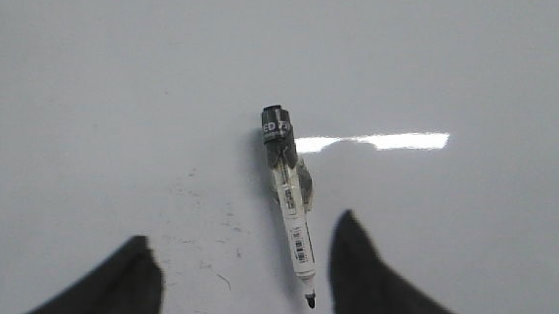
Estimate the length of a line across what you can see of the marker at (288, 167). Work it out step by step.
True span ~ 11.6 cm
Edges: (273, 106), (314, 274)
Span in pixels = sqrt((314 - 273)**2 + (274 - 106)**2) = 173 px
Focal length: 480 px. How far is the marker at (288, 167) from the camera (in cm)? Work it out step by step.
Distance from the camera = focal length * true span / span in pixels = 480 * 11.6 / 173 = 32.2 cm
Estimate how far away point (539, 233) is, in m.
0.342
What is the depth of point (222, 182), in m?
0.346
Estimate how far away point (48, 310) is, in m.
0.084
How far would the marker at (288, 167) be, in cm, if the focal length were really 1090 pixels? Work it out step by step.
Distance from the camera = focal length * true span / span in pixels = 1090 * 11.6 / 173 = 73.1 cm
